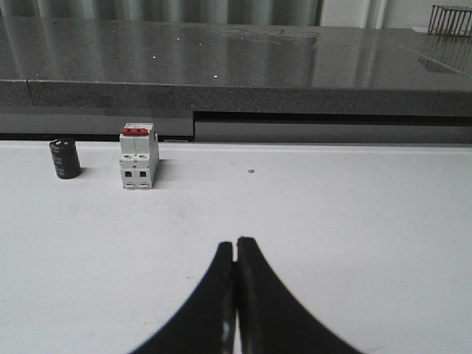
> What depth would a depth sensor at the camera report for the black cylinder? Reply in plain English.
Depth: 454 mm.
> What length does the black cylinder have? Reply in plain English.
Around 51 mm long.
